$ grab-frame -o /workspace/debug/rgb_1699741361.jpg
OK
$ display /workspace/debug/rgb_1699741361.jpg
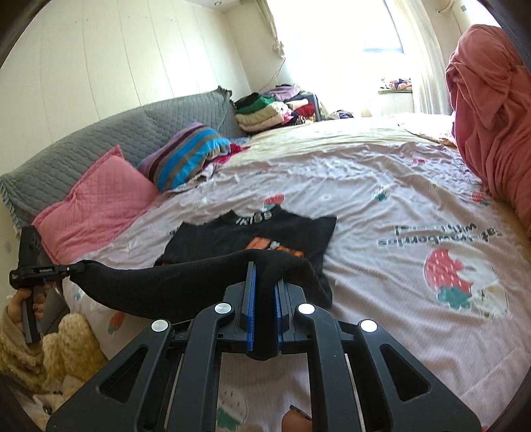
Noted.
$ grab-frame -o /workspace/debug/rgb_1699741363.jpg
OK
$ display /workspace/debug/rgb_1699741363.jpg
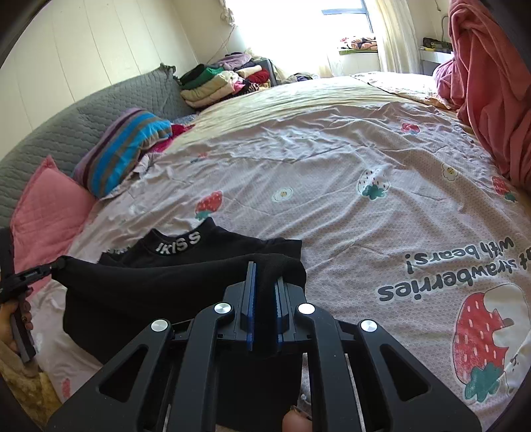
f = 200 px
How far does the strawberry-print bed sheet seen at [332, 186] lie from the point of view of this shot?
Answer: Maybe 0.305 meters.
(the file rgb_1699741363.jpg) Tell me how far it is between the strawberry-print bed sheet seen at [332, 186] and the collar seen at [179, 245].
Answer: Looks like 0.256 meters.
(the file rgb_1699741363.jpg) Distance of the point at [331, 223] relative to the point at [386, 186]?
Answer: Looks like 0.109 meters.
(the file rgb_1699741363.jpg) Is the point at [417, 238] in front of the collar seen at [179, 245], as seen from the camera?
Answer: Yes
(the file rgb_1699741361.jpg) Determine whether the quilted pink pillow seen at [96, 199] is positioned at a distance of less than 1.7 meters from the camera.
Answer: Yes
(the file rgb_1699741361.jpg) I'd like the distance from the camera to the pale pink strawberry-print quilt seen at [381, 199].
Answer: Around 0.407 meters.
